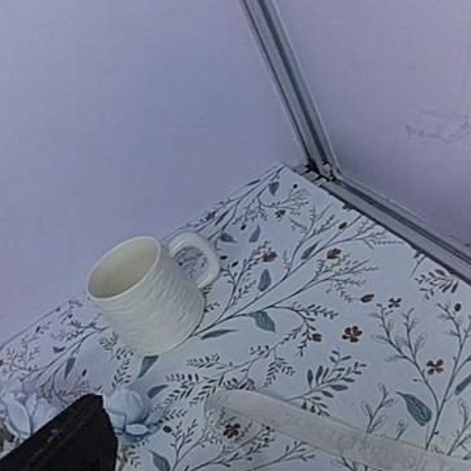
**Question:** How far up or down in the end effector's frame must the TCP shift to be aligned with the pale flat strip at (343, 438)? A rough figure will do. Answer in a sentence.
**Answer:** The gripper's vertical error to the pale flat strip at (343, 438), expressed in its own frame, is 19 cm down.

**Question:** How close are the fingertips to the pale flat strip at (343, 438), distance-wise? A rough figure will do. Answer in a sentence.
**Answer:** The distance separating the pale flat strip at (343, 438) from the fingertips is 23 cm.

